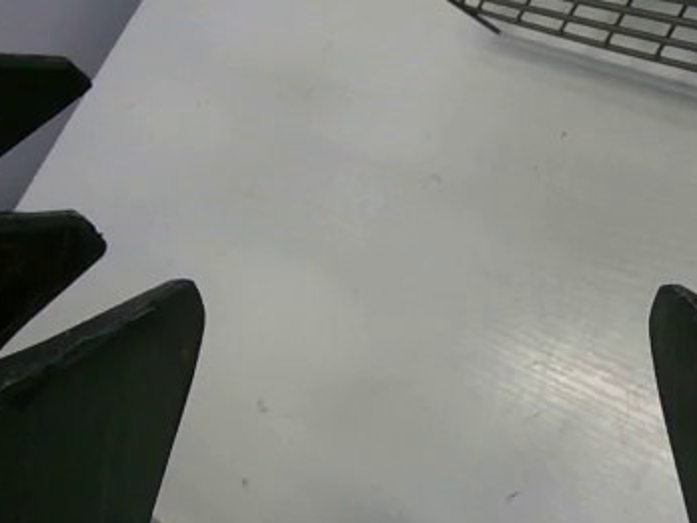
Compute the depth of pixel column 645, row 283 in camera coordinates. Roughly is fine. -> 13 inches
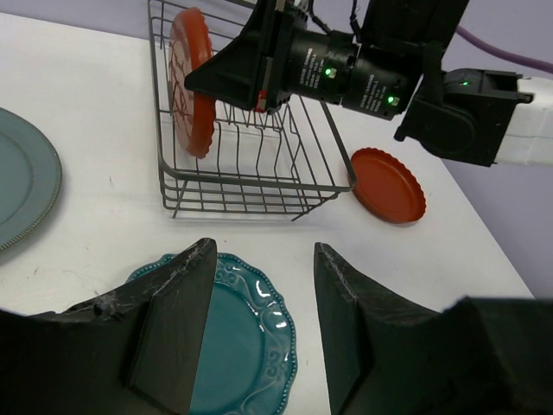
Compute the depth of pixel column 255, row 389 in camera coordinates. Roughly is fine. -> 14 inches
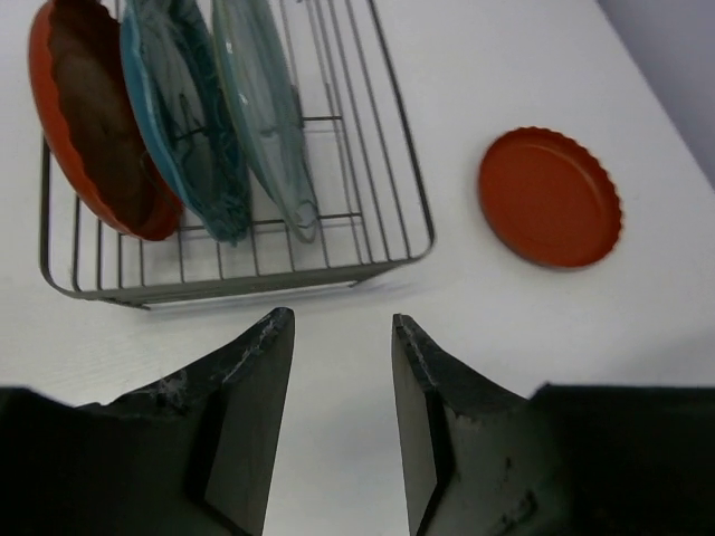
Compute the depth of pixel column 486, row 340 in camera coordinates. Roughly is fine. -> 16 inches
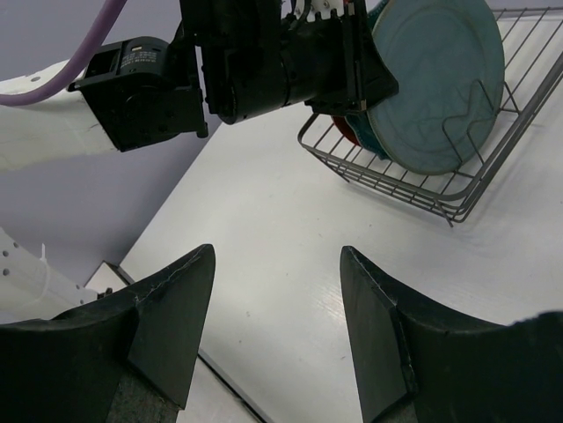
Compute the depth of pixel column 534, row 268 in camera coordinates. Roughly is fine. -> 14 inches
